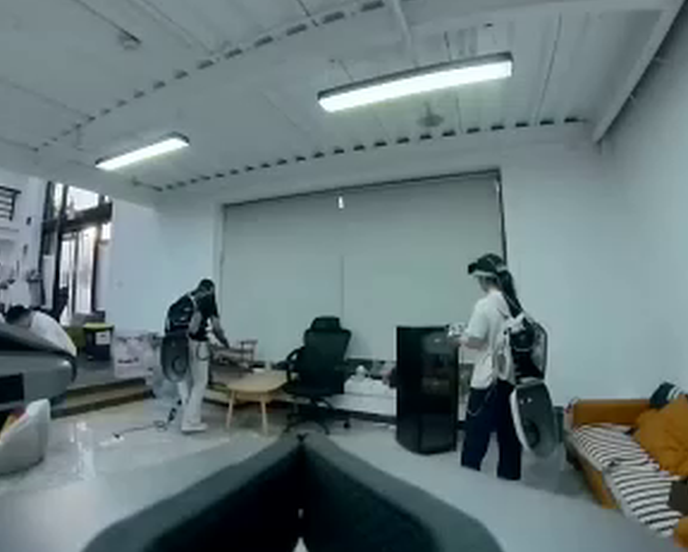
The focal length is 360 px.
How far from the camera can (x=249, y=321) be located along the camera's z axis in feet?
15.270

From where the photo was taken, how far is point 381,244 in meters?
4.163

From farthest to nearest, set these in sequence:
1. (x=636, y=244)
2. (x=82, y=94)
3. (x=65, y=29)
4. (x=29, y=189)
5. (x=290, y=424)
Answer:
(x=29, y=189) > (x=290, y=424) > (x=636, y=244) > (x=82, y=94) > (x=65, y=29)

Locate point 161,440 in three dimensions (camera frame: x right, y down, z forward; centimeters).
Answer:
(-166.0, 155.7, 294.0)

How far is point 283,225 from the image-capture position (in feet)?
15.113

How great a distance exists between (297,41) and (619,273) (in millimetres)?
3436

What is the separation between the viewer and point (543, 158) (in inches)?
134.66

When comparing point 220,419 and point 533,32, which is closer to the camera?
point 533,32

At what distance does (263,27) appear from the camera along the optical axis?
198.2 cm

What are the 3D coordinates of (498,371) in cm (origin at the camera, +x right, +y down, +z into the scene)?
(95.7, 59.0, 215.3)

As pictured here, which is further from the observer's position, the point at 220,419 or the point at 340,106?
the point at 220,419

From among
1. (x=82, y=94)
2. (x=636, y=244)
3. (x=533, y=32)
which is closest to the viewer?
(x=533, y=32)

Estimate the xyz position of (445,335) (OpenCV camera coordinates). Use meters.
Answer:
(0.885, 0.519, 3.107)

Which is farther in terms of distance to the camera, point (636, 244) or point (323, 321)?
point (323, 321)

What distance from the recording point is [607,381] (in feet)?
9.919

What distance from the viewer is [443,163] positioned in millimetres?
3772

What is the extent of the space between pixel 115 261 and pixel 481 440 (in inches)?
237.09

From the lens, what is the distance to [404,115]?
3275 millimetres

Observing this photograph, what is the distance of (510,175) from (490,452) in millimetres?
2666

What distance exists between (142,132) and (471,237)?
11.911 ft

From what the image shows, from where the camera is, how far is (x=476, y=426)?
222.8 cm

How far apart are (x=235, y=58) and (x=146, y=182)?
10.886ft

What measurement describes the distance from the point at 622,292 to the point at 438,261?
1.869 meters
